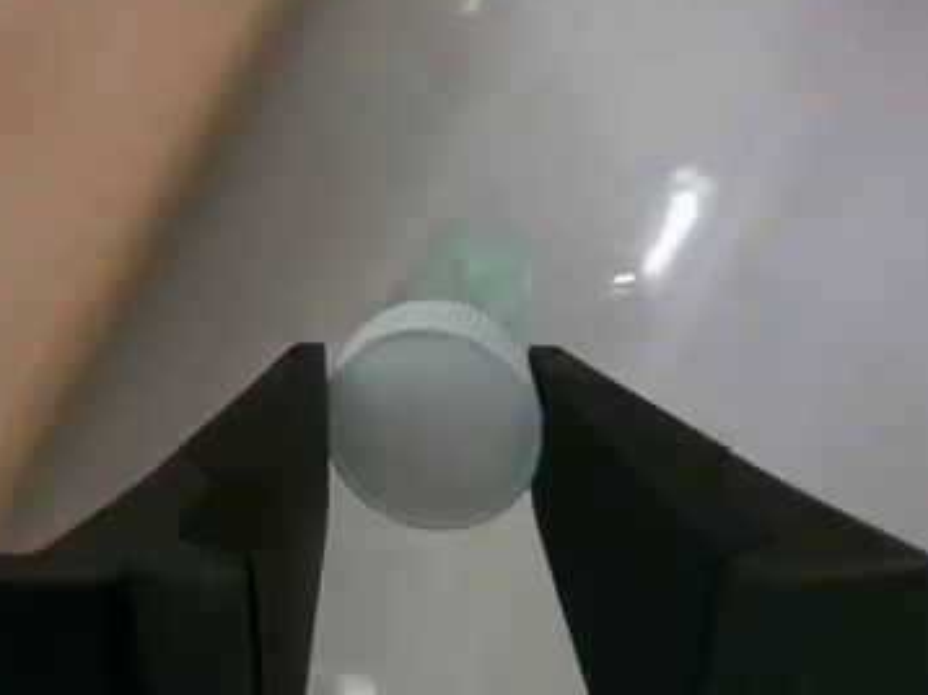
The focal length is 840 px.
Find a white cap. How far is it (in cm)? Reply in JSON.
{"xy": [434, 400], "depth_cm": 9.8}
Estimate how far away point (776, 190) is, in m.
0.26
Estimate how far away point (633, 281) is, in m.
0.27
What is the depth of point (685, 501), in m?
0.07
